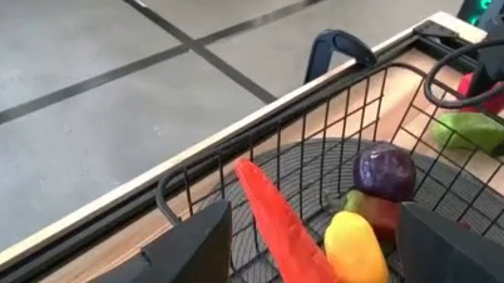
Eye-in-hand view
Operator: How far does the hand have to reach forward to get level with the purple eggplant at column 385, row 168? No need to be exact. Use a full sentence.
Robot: In the pointing direction, the distance still to close between the jaws and the purple eggplant at column 385, row 168 is 27 centimetres.
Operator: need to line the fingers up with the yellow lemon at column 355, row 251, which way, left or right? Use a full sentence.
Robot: From the hand's current position, the yellow lemon at column 355, row 251 is to the right.
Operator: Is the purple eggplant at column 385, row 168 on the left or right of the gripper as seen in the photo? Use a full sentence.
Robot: The purple eggplant at column 385, row 168 is positioned to the gripper's right.
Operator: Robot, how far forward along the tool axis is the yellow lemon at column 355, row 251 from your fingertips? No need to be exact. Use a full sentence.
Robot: To be level with the yellow lemon at column 355, row 251, the gripper must still advance 19 centimetres.
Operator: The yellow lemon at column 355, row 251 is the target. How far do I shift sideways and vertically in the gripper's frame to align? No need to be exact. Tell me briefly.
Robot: Move 5 centimetres right and 13 centimetres down.
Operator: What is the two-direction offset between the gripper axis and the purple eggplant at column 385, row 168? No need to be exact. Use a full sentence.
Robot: It's 9 centimetres right and 9 centimetres down in the gripper's frame.
